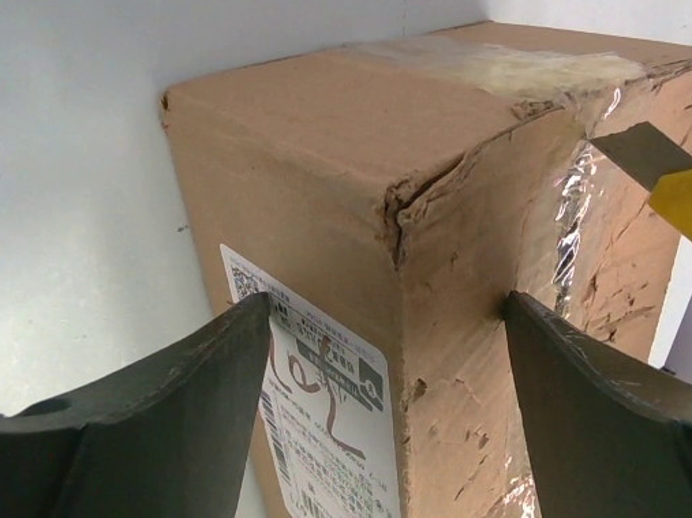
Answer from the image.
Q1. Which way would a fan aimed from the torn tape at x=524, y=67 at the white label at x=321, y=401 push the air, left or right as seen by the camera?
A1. Left.

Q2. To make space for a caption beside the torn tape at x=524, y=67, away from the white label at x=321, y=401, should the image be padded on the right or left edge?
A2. Right.

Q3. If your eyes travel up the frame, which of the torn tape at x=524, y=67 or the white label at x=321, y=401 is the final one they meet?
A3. The torn tape.

